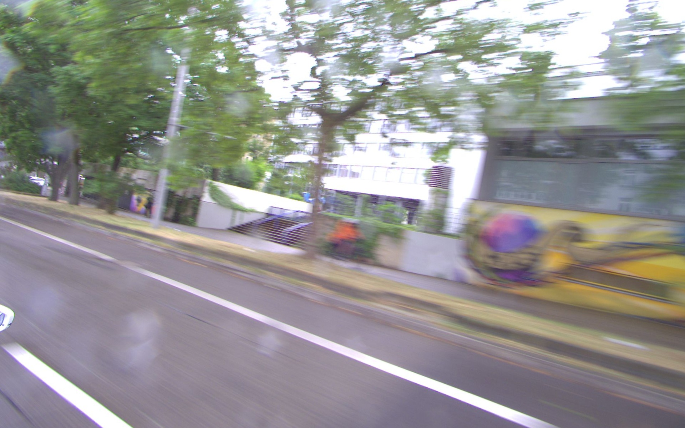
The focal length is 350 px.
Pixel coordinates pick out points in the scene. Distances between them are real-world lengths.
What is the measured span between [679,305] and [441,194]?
9.65 m

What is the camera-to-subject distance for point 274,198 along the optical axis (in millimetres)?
29421

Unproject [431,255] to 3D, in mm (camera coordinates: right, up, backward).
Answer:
(3620, -1267, -14590)

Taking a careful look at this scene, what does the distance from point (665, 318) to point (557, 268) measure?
9.26 ft

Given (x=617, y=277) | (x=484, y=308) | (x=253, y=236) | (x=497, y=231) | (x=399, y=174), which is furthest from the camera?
(x=399, y=174)

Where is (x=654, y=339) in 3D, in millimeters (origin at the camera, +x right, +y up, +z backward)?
(6464, -2330, -7337)

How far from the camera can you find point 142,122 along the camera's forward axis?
1466 cm

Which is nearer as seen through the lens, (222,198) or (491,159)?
(491,159)

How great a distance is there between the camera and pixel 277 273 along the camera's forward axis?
8.44 metres

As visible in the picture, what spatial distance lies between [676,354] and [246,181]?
26.5 m

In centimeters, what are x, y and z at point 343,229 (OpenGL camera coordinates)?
(-4, -22, -1272)

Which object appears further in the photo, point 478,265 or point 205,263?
point 478,265

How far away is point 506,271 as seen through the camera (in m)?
12.4

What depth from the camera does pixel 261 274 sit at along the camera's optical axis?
8113mm

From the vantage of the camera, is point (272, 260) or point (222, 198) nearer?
point (272, 260)

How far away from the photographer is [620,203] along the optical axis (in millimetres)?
10753

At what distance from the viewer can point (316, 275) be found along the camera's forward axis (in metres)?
7.92

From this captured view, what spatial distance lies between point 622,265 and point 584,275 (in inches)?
40.9

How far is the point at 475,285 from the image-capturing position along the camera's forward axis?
12778 mm

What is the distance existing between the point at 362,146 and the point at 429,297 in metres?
7.28

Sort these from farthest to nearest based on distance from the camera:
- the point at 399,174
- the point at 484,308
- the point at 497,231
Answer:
the point at 399,174 → the point at 497,231 → the point at 484,308

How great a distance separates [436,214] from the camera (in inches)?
682

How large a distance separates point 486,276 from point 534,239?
2.03 meters
